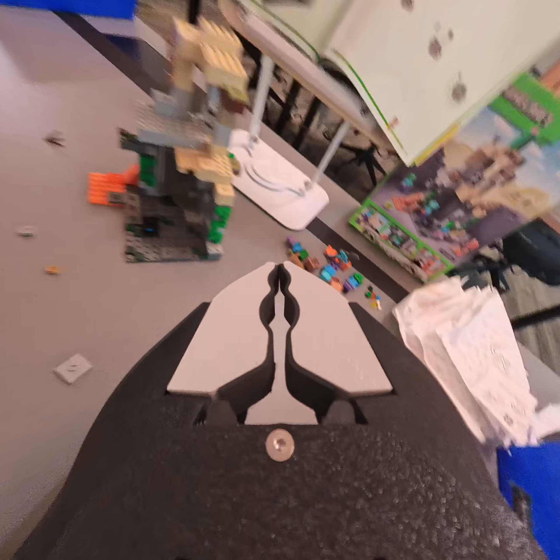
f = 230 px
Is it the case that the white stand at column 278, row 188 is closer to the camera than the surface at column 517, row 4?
no
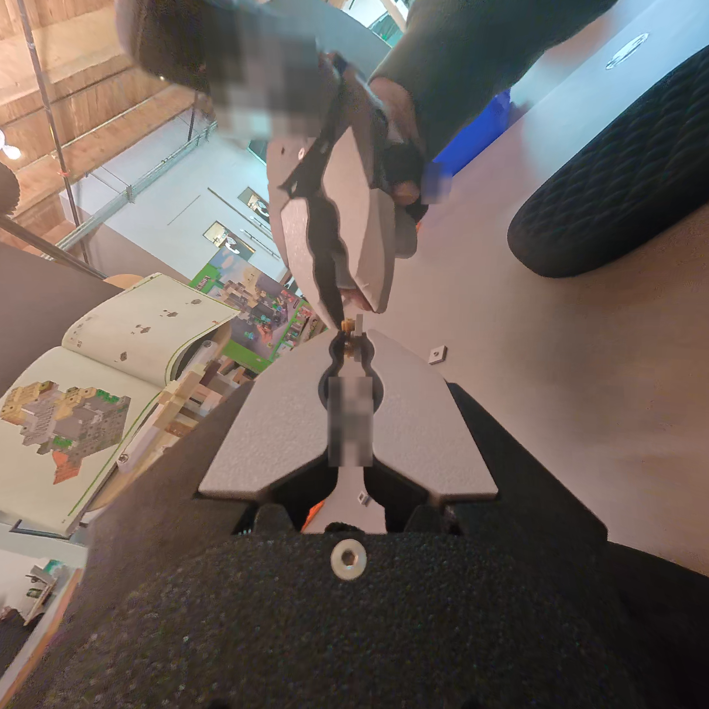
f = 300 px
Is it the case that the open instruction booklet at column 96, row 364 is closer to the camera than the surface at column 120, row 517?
no
